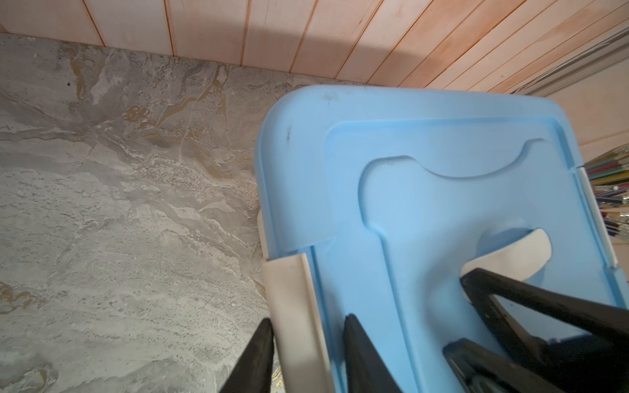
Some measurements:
[request] Find the left/right offset of the lid relative to the tips of the gripper. Measure in inches. Count right as positive.
[reply] 2.2
[request] Robot self-check: advance 1 in in gripper direction; still short of the lid? Reply YES or NO.
[reply] YES
[request] The lid relative to the end effector axis, up/down, as seen from the wrist camera? Measure in inches. Positive means up.
[reply] 1.7
